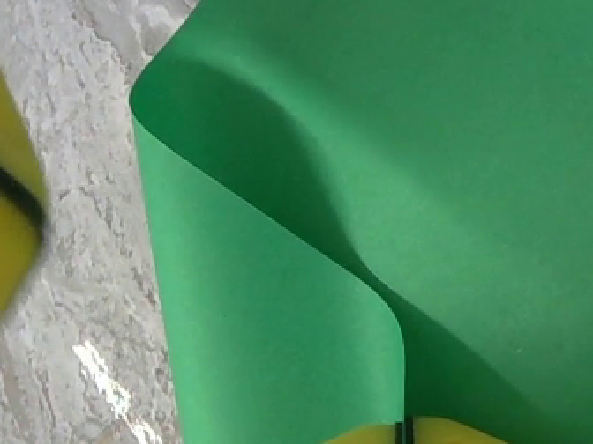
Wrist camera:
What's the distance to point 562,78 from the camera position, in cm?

8.3 cm

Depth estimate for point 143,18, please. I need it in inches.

5.2 in

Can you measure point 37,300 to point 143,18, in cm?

6.2 cm

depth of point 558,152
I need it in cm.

8.4 cm

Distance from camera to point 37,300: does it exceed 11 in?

No

